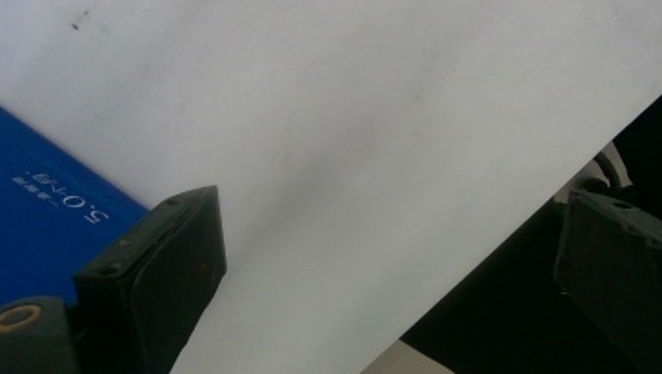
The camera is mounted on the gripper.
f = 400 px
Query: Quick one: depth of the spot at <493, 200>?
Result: 0.245 meters
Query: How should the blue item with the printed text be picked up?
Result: Line the jaws up with its edges and close them gently so the printed surface isn't scratched or crushed.
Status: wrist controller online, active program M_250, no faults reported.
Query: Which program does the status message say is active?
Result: The active program is M_250.
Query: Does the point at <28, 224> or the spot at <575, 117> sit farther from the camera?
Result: the spot at <575, 117>
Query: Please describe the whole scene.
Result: A plain white surface fills most of the view, with a blue item bearing pale printed text at the left. Two dark gripper jaws reach in from the lower left and the right, with nothing held between them. Beyond the white surface's edge at the lower right, the area is mostly dark.
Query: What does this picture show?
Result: It shows an open dark gripper over a white surface, with part of a blue printed item at the left.
